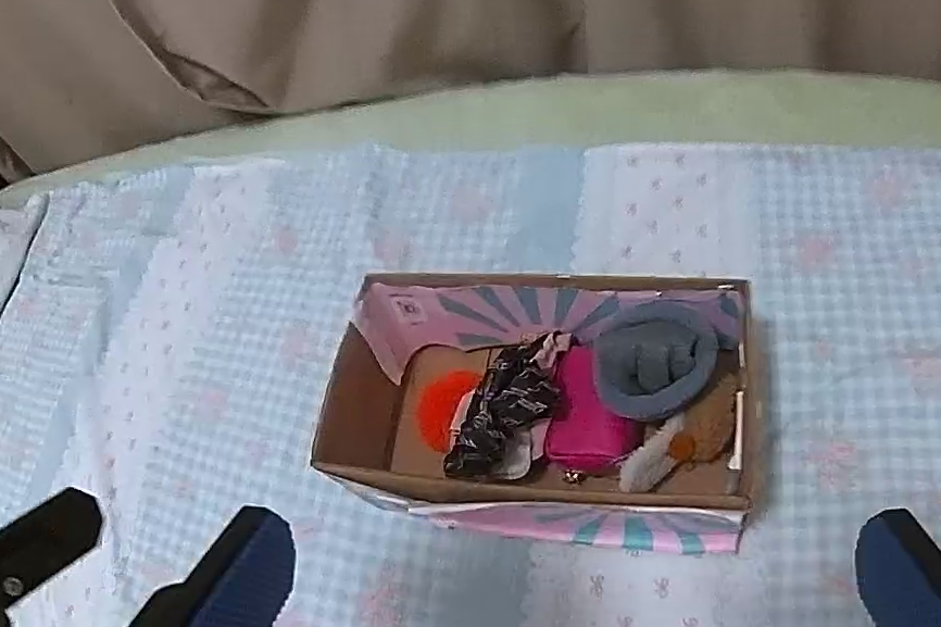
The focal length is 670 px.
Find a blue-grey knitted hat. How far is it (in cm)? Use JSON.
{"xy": [663, 363], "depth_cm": 46.2}
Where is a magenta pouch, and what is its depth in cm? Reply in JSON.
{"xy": [592, 425], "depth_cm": 50.4}
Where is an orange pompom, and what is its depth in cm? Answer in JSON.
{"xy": [442, 403], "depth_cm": 53.0}
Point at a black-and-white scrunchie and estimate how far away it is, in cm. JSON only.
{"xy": [511, 406], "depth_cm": 48.7}
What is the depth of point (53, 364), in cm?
71.8
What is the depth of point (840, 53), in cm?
76.4
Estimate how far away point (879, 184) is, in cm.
62.6
